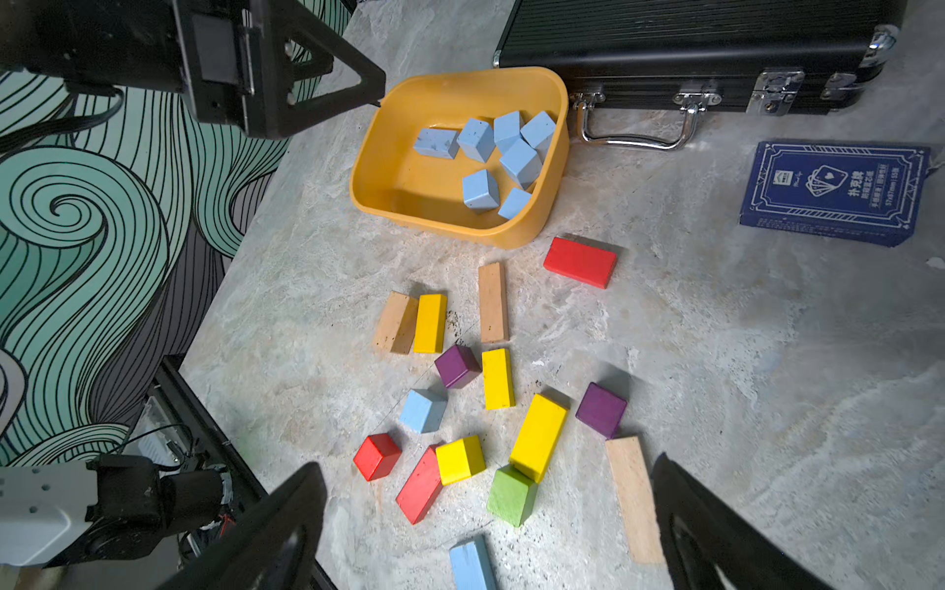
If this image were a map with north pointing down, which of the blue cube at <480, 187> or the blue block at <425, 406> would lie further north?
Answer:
the blue block
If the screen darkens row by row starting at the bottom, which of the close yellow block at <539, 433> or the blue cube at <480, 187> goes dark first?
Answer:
the close yellow block
